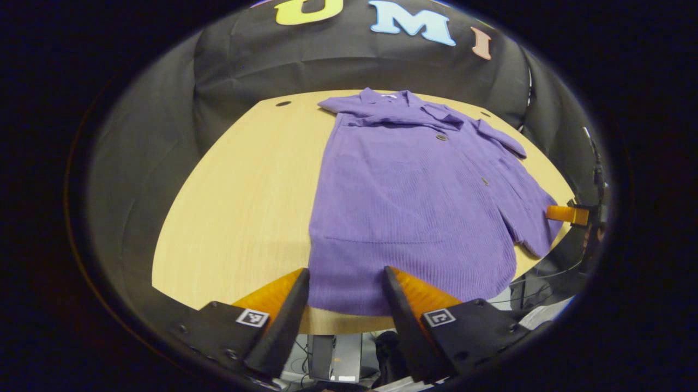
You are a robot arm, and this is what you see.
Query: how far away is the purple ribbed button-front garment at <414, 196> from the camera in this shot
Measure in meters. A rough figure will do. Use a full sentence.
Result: The purple ribbed button-front garment at <414, 196> lies at roughly 0.22 meters from the camera.
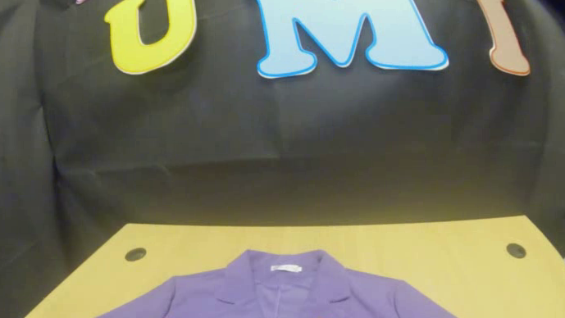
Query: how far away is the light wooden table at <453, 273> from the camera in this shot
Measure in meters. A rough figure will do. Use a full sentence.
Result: The light wooden table at <453, 273> lies at roughly 0.34 meters from the camera.
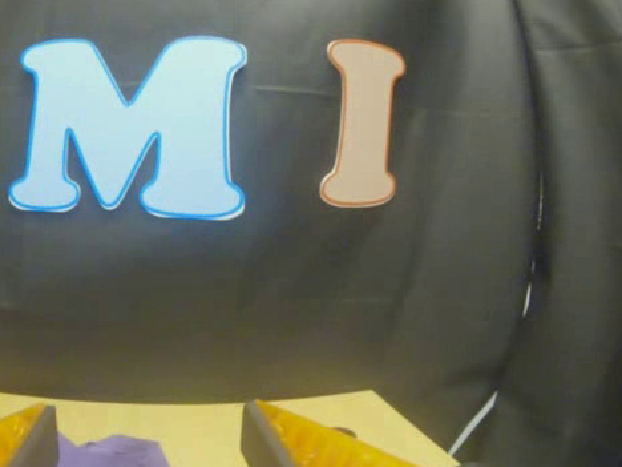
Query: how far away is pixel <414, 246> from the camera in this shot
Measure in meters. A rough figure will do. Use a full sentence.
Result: Pixel <414, 246> lies at roughly 0.75 meters from the camera.
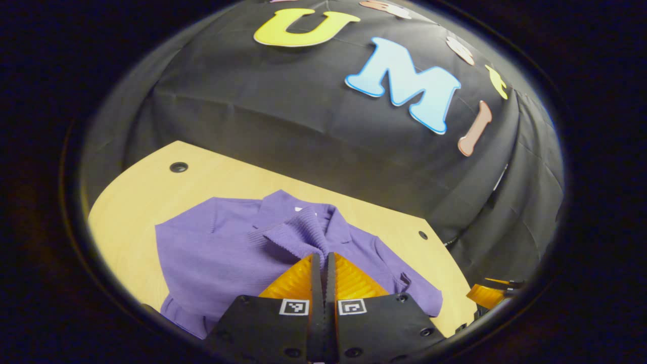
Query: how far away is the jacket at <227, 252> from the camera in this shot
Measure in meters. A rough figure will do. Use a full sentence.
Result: The jacket at <227, 252> lies at roughly 0.17 meters from the camera.
